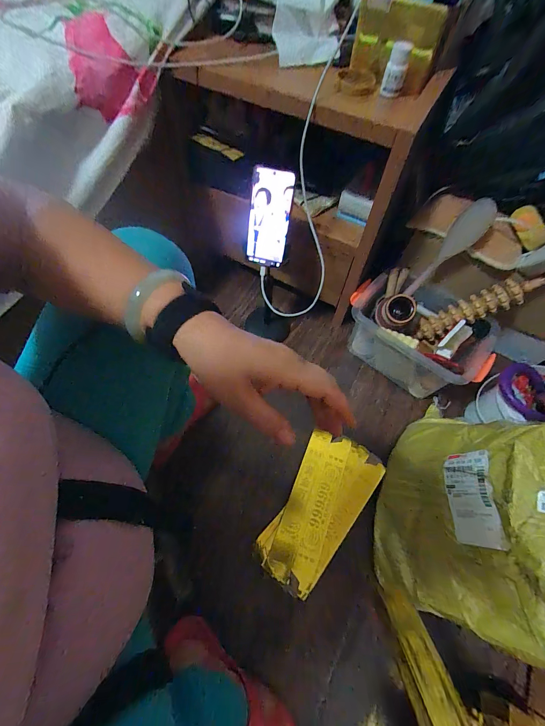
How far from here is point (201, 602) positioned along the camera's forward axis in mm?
523

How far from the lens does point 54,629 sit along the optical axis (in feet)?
0.687

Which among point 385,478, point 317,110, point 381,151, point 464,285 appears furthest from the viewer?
point 464,285

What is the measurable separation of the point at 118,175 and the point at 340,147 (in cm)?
38.9

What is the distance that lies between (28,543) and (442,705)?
0.447m

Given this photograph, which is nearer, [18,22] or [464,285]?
[18,22]

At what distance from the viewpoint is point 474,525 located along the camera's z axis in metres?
0.418

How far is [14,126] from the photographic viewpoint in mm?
415

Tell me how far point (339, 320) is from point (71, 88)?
64.9 centimetres

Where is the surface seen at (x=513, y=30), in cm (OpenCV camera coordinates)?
(31.8, -43.8, 39.6)

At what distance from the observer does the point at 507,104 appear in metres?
0.440

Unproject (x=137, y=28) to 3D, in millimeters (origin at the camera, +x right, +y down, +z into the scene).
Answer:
(-208, -515, 463)

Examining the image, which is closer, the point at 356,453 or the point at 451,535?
the point at 451,535

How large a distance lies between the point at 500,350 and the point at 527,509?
53.2 centimetres

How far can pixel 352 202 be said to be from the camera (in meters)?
0.585

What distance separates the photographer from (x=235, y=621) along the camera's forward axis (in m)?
0.515

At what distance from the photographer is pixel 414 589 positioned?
47.2 centimetres

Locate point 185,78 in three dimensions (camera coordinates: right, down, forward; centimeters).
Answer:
(-14.7, -48.1, 50.7)

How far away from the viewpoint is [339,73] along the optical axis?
44.9 cm

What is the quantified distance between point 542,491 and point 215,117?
2.508 ft

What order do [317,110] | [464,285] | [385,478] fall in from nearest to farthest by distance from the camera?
1. [317,110]
2. [385,478]
3. [464,285]

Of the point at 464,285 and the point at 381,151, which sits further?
the point at 464,285

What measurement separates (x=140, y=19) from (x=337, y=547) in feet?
2.986
